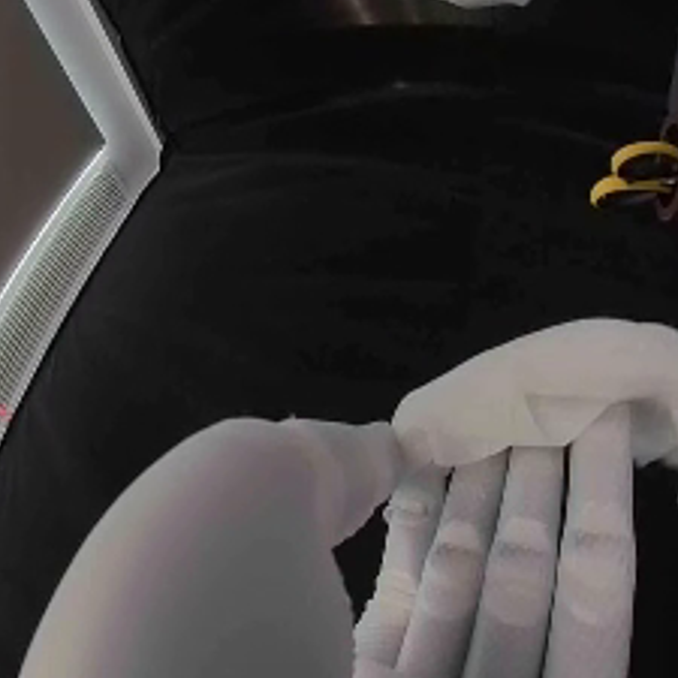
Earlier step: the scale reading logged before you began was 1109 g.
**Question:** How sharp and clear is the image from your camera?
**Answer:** The image is rather soft and blurry, with little fine detail.

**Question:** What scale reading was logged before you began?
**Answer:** 1109 g

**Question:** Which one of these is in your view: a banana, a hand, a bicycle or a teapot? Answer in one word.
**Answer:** Hand

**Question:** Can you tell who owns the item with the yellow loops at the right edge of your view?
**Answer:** No, the photo doesn't show who owns it.

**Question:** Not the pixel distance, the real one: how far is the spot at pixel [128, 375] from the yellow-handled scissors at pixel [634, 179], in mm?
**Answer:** They're about 1104mm apart.

